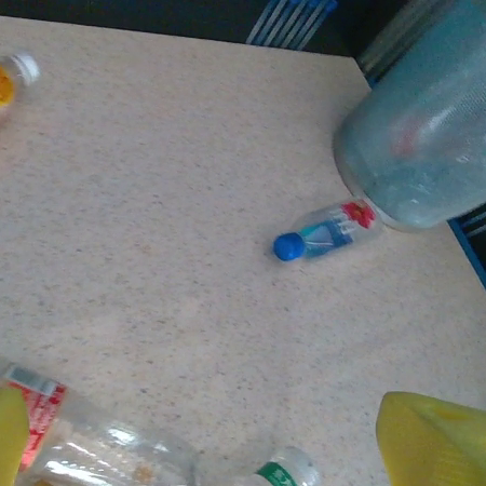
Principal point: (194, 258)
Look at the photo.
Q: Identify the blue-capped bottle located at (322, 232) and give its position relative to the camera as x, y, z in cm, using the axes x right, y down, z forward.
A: (14.5, -2.9, 47.5)
